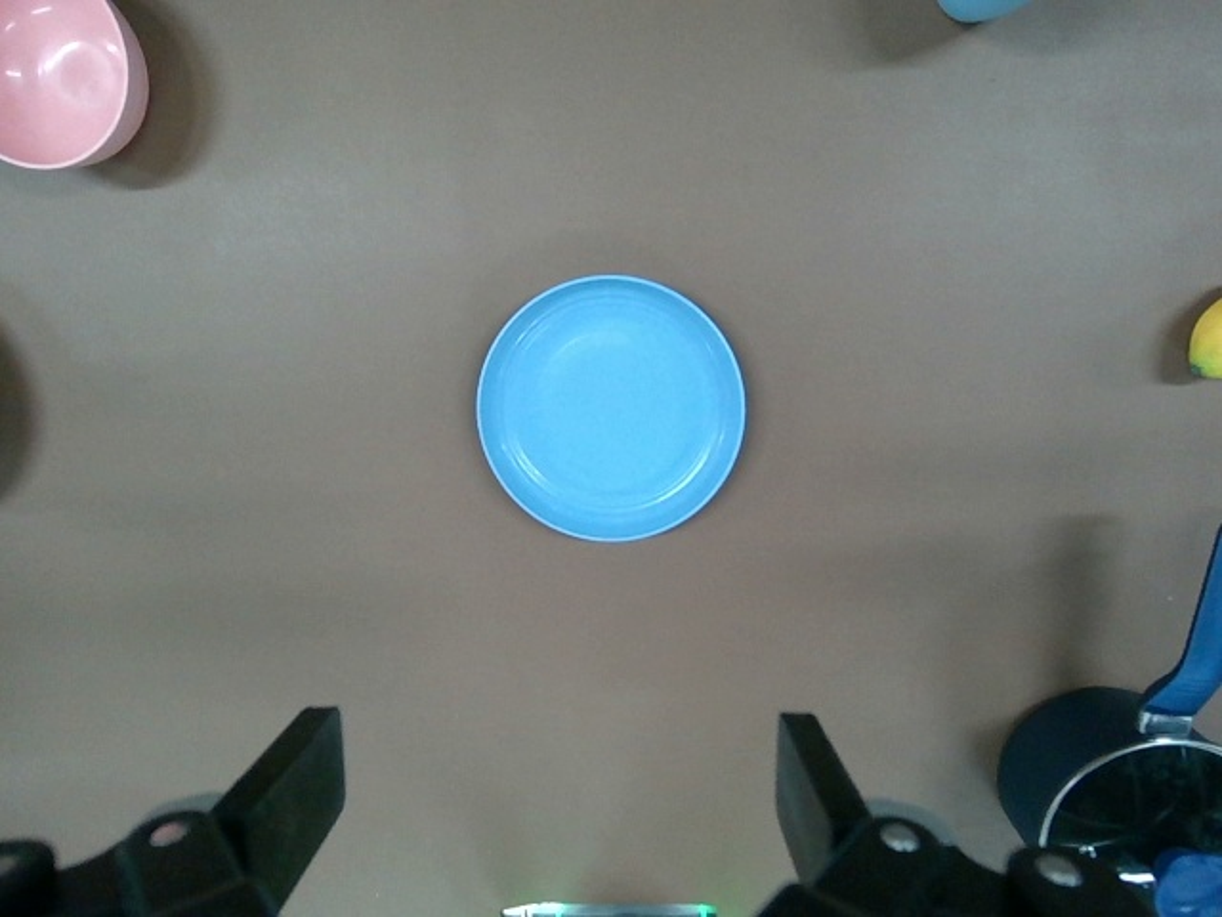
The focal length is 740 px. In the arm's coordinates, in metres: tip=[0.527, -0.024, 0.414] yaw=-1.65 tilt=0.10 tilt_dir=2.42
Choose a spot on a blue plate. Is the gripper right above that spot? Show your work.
Blue plate: at (613, 400)
Where the gripper would land: (628, 434)
Error right in the image ≈ -0.011 m
Error up in the image ≈ 0.027 m
Image right, in the arm's axes = (cos(yaw), sin(yaw)) = (cos(-1.65), sin(-1.65)) = (-0.079, -0.997)
Image up, in the arm's axes = (-sin(yaw), cos(yaw)) = (0.997, -0.079)
Move = error right · image right + error up · image up = -0.011 · (-0.079, -0.997) + 0.027 · (0.997, -0.079) = (0.028, 0.009) m
New position = tip + move = (0.527, -0.024) + (0.028, 0.009) = (0.555, -0.015) m
Distance to move = √(0.028² + 0.009²) = 0.029 m
Lined up (within 0.02 m)? 0.029 ≥ 0.02, so no
